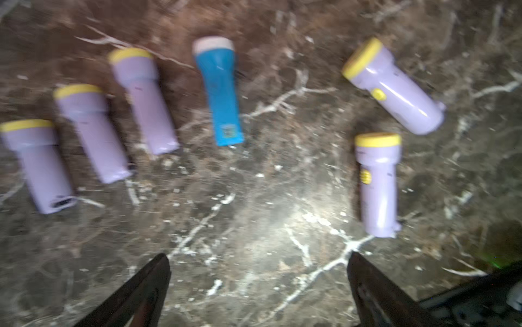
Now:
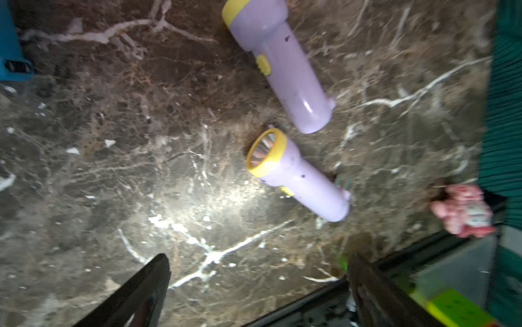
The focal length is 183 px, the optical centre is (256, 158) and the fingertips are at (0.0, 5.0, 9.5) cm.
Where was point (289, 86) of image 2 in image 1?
[402, 104]
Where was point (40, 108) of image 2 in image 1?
[245, 154]
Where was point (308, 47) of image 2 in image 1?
[406, 70]
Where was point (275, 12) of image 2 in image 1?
[386, 62]
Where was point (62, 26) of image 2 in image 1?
[253, 108]
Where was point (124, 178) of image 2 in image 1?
[287, 188]
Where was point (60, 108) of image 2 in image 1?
[254, 151]
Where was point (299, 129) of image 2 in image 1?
[412, 133]
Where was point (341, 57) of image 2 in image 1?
[439, 66]
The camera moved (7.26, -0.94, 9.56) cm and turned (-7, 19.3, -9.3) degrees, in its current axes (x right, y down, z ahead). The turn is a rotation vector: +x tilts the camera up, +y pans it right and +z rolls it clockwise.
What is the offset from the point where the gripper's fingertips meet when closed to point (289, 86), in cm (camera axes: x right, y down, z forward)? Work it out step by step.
In image 1: (402, 104)
Lens distortion: small
With the camera's turn undone = (402, 104) rotated by (7, -19.3, 9.3) degrees = (330, 108)
Parallax in x = 330 - 289 = 41 px
Pixels from centre = 330 - 256 = 74 px
Depth = (focal length * move right - pixels from centre * move ahead) / parallax = (183 * 7.26 - 74 * 9.56) / 41 = (1328.58 - 707.44) / 41 = 621.14 / 41 = 15.1 cm
Right of the camera: about 2.7 cm
Down from the camera: about -5.6 cm
From the fingertips = (right, down, depth) - fingertips = (2.7, -5.6, 15.1) - (0.0, 5.0, 9.5) = (2.7, -10.6, 5.6) cm
Between the fingers? no
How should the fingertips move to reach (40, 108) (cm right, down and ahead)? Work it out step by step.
In image 1: (245, 154)
Lens distortion: small
With the camera's turn undone = (245, 154) rotated by (7, -19.3, 9.3) degrees = (182, 123)
Parallax in x = 182 - 40 = 142 px
Pixels from centre = 182 - 256 = -74 px
Depth = (focal length * move right - pixels from centre * move ahead) / parallax = (183 * 7.26 - (-74) * 9.56) / 142 = (1328.58 - (-707.44)) / 142 = 2036.02 / 142 = 14.3 cm
Right of the camera: about -16.9 cm
Down from the camera: about -3.7 cm
From the fingertips = (right, down, depth) - fingertips = (-16.9, -3.7, 14.3) - (0.0, 5.0, 9.5) = (-16.9, -8.7, 4.8) cm
Between the fingers? no
